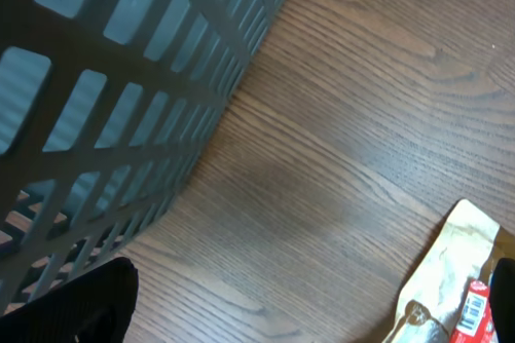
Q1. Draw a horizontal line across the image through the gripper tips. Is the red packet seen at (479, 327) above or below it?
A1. Below.

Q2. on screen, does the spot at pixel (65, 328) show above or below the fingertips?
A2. Below.

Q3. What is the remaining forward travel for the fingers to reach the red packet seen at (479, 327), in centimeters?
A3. Approx. 11.7 centimeters.

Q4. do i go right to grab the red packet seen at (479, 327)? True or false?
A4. true

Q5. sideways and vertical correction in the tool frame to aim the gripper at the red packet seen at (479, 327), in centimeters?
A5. Right: 14.4 centimeters; down: 17.7 centimeters.

